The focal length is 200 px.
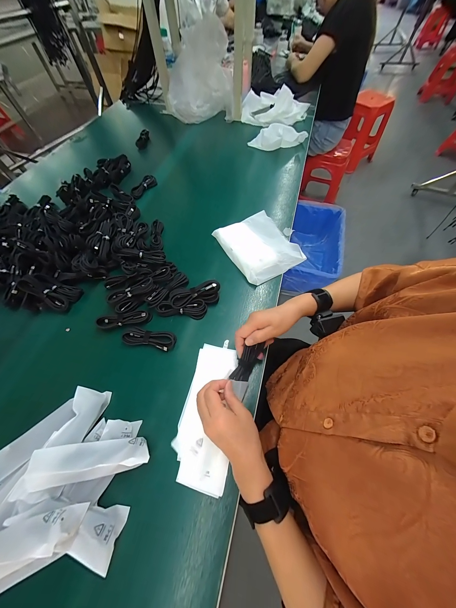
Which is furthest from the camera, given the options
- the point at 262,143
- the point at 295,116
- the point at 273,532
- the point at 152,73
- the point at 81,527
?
the point at 152,73

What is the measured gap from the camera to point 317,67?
1.018 metres

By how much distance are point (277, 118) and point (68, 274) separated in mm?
994

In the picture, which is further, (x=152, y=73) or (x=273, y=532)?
(x=152, y=73)

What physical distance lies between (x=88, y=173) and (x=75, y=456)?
865mm

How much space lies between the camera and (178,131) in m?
1.016

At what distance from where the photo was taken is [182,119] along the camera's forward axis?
35.97 inches

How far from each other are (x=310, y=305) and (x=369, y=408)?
20.9 cm

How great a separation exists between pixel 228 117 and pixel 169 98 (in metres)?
0.282

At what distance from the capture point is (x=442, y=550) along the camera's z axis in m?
0.133

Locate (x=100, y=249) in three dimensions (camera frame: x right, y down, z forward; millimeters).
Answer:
(-323, -138, 505)

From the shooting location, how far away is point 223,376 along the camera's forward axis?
385 mm

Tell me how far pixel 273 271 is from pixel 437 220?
81.47 inches

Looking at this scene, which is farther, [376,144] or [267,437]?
[376,144]

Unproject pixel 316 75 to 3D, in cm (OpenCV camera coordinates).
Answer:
(47.5, -123.2, 107.8)

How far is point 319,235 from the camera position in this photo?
1.547 meters

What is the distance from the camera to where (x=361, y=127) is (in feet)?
5.474

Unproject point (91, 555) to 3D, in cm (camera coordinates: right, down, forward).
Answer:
(-17.5, 32.4, 25.7)

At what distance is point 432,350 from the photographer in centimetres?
18.8

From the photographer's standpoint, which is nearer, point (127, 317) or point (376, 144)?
point (127, 317)

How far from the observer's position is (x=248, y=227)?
0.562m

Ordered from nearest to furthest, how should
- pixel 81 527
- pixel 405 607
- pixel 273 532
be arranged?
1. pixel 405 607
2. pixel 273 532
3. pixel 81 527

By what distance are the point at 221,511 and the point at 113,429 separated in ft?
0.674
